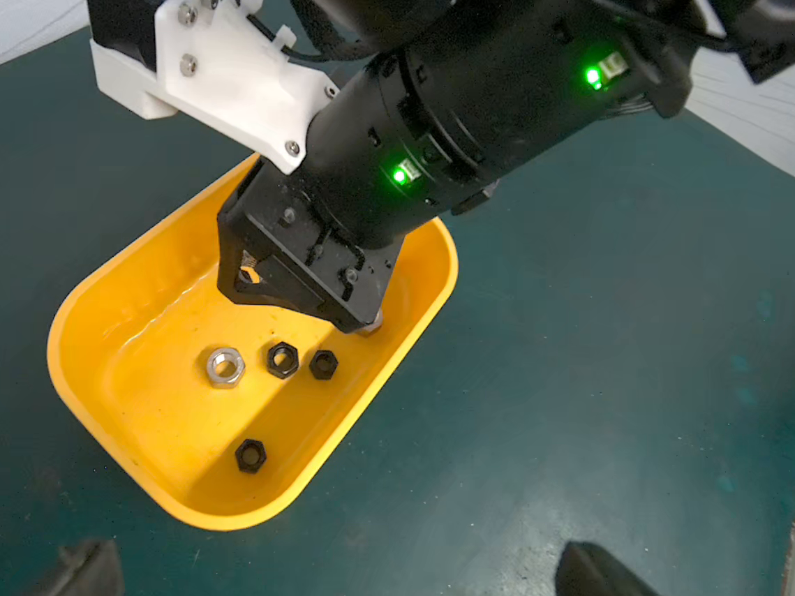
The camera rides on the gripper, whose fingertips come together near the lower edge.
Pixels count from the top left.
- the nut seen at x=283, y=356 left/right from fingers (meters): 0.04 to the left
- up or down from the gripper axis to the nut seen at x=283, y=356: down
